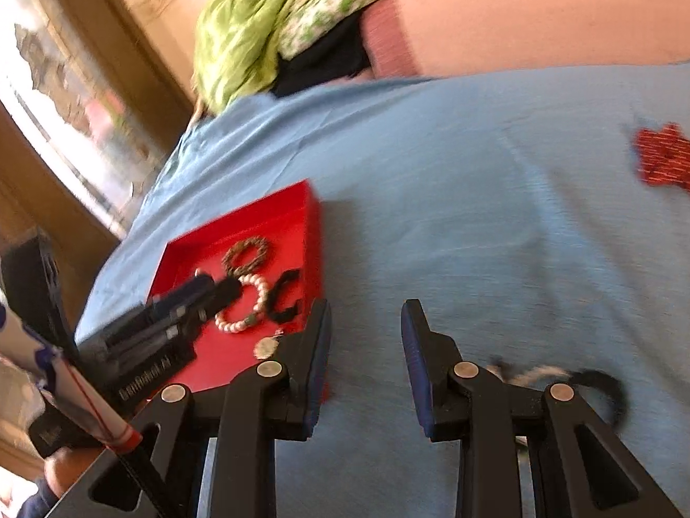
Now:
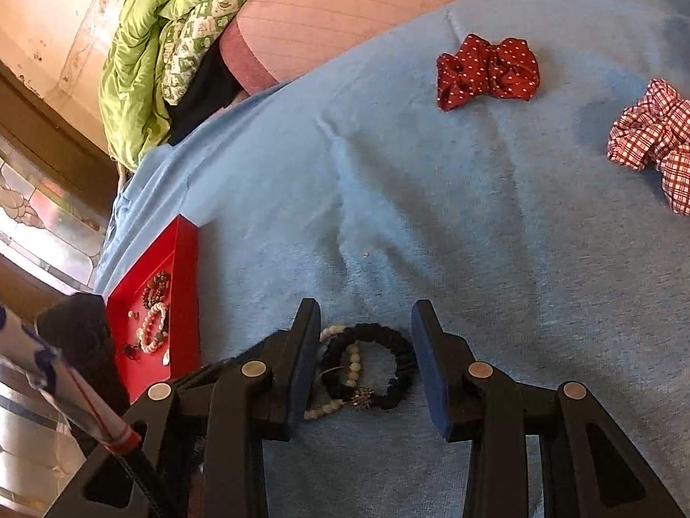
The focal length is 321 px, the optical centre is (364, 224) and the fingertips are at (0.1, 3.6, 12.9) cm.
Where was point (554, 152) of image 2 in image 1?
out of view
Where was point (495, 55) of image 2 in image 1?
out of view
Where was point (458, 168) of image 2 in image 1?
[657, 242]
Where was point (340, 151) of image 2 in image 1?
[537, 182]
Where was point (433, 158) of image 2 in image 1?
[636, 225]
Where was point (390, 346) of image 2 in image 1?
[610, 393]
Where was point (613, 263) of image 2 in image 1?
out of view
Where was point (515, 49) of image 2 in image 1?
out of view
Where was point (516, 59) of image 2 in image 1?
out of view
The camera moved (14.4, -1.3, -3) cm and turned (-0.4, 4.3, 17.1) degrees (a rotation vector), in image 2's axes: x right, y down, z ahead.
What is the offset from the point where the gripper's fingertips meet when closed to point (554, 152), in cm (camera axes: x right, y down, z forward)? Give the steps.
In image 1: out of view, so can't triangulate
Estimated depth ≈ 17.9 cm
Right of the camera ≈ 12.4 cm
Down from the camera ≈ -4.7 cm
From the fingertips = (right, down, depth) - fingertips = (12.4, -4.7, 17.9) - (0.1, 3.6, 12.9) = (12.3, -8.3, 5.0) cm
Would closing now pinch that exact spot? no
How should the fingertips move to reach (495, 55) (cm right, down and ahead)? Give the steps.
In image 1: out of view, so can't triangulate
Estimated depth ≈ 21.1 cm
Right of the camera ≈ 10.3 cm
Down from the camera ≈ -13.2 cm
From the fingertips = (right, down, depth) - fingertips = (10.3, -13.2, 21.1) - (0.1, 3.6, 12.9) = (10.2, -16.8, 8.2) cm
Would closing now pinch that exact spot? no
